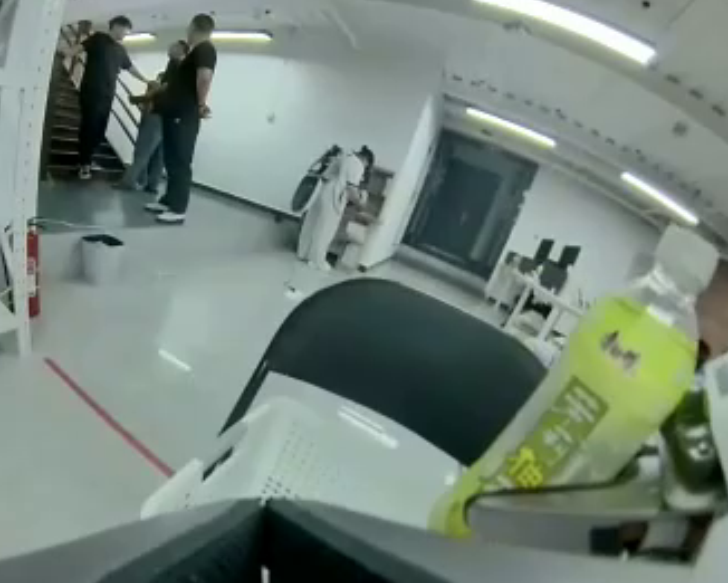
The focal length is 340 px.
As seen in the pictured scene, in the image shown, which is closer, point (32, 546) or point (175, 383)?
point (32, 546)

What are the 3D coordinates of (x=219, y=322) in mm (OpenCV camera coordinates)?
(-795, 167, 1756)

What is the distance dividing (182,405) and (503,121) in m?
4.86

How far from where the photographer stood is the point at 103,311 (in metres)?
1.35

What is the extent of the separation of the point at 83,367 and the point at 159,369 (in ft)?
1.03

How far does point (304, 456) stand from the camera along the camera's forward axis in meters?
0.41

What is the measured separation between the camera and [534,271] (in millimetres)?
4373

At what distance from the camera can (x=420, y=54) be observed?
12.497 feet

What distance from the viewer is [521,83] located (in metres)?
3.85

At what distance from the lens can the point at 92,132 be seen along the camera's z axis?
7.595 feet

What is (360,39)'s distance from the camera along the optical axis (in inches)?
152.22

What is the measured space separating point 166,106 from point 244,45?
8.470 feet

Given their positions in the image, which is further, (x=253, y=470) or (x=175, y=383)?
(x=175, y=383)

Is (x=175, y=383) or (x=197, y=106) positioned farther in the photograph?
(x=197, y=106)

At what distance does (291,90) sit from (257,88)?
51.6 cm

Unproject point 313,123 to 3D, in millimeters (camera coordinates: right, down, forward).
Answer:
(-555, -2173, 4187)

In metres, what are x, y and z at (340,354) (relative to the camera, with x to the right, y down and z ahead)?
(-0.031, 0.088, 0.474)

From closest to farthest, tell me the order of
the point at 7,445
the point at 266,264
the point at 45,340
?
the point at 7,445
the point at 45,340
the point at 266,264

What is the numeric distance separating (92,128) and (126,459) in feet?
10.20

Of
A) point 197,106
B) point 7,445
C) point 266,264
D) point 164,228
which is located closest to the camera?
point 7,445

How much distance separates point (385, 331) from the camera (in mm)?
479

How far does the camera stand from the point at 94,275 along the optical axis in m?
1.50

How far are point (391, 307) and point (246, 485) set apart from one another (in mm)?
325
